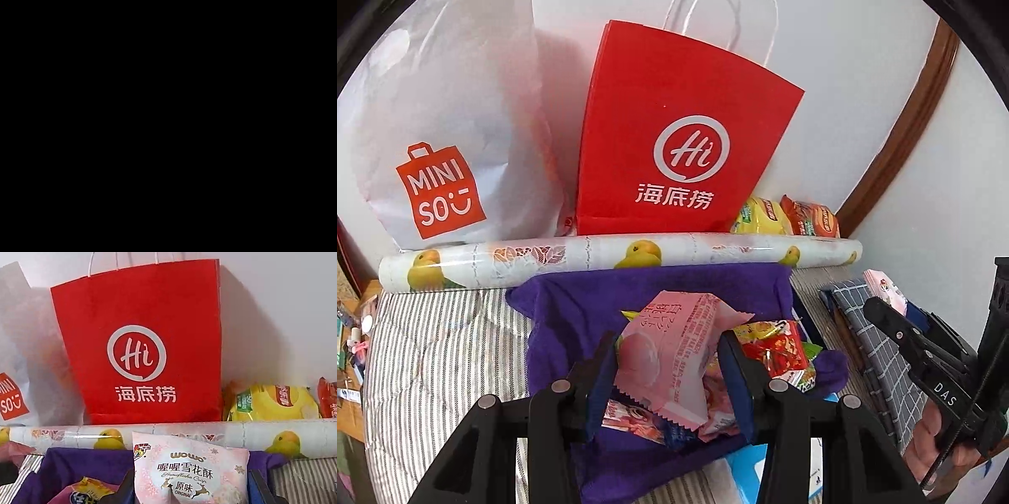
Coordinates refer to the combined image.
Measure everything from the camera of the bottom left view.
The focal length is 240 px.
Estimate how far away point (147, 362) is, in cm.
31.2
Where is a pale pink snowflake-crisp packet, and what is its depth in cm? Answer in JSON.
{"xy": [189, 483], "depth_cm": 9.8}
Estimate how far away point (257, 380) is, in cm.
44.4
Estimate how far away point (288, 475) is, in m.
0.32
